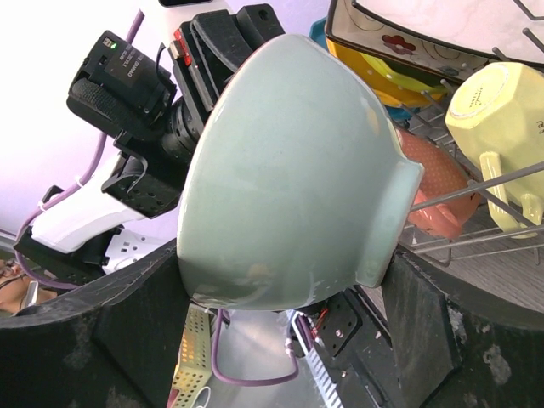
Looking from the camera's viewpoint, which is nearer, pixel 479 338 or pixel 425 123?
pixel 479 338

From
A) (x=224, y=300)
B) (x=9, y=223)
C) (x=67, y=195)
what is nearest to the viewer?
(x=224, y=300)

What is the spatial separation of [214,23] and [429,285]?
0.595 feet

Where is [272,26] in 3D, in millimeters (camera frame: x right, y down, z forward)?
(1, -107, 223)

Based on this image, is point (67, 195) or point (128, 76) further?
point (67, 195)

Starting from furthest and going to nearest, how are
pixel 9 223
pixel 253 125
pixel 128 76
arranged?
pixel 9 223, pixel 128 76, pixel 253 125

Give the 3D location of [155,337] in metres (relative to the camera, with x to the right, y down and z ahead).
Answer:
(-0.033, 0.038, 0.107)

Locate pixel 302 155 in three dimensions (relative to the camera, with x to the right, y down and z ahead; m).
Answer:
(0.009, -0.013, 0.102)

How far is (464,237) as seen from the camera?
1.327ft

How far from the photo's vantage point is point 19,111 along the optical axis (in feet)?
2.121

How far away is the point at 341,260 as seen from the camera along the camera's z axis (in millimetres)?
118

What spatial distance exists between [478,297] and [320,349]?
491mm

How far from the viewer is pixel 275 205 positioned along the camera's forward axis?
0.340ft

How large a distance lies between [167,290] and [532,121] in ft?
0.843

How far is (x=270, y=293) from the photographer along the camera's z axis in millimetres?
119

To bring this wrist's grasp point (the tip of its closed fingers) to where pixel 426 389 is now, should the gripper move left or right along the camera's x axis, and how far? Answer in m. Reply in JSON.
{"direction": "right", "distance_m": 0.035}

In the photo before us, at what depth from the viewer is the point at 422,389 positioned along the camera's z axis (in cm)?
9.7

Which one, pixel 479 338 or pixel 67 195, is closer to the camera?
pixel 479 338

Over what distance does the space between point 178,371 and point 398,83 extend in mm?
719

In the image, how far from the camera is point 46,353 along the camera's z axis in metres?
0.061

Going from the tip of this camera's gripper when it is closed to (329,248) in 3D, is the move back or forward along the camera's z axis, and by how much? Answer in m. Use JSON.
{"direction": "back", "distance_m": 0.036}

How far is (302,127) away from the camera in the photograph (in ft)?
0.333

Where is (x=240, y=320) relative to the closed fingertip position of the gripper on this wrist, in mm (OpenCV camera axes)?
(-74, 240, 670)

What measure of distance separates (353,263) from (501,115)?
0.646 feet

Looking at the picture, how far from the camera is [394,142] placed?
117mm

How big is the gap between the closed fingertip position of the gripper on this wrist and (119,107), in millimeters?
189
